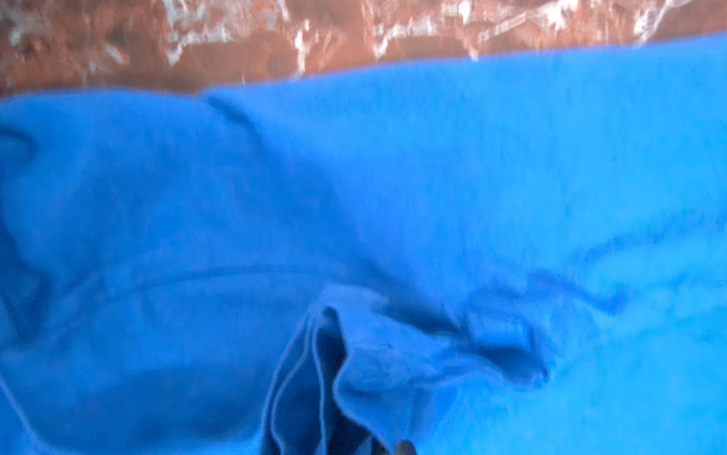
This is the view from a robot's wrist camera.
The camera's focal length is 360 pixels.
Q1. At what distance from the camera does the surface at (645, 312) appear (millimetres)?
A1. The surface at (645, 312) is at a depth of 128 mm.

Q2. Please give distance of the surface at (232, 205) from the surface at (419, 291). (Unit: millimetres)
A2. The surface at (232, 205) and the surface at (419, 291) are 81 mm apart.

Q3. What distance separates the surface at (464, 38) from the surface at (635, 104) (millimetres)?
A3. Between the surface at (464, 38) and the surface at (635, 104), the distance is 74 mm.

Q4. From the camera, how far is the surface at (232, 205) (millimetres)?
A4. Along the camera's viewing axis, the surface at (232, 205) is 148 mm out.

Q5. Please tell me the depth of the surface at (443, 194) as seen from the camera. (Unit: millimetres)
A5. The distance from the camera to the surface at (443, 194) is 138 mm.

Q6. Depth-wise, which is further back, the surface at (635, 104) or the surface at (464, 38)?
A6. Of the pair the surface at (635, 104) and the surface at (464, 38), the one farther out is the surface at (464, 38).

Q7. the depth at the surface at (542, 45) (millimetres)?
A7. Along the camera's viewing axis, the surface at (542, 45) is 153 mm out.

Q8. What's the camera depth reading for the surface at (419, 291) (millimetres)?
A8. The surface at (419, 291) lies at roughly 134 mm from the camera.

